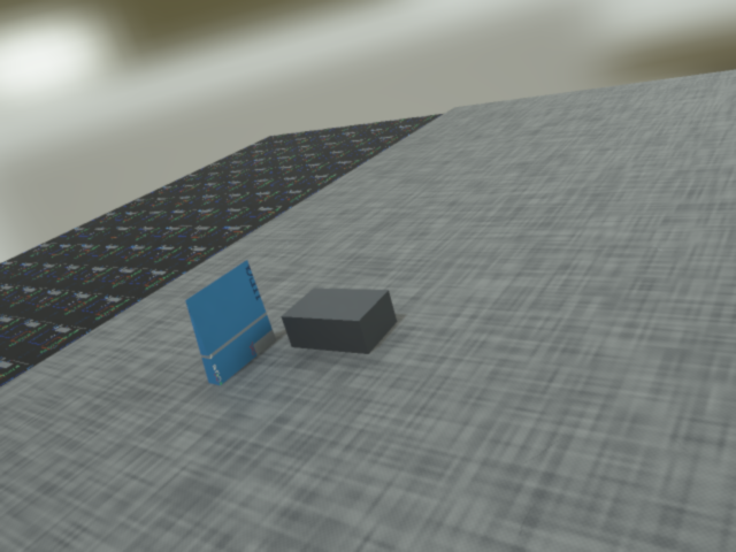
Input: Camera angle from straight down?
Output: About 67 deg.
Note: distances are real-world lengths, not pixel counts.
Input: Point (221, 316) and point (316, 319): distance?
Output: About 54 mm.
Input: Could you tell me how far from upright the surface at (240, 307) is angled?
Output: About 0 deg.
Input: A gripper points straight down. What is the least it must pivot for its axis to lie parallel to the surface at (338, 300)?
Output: About 90 deg.
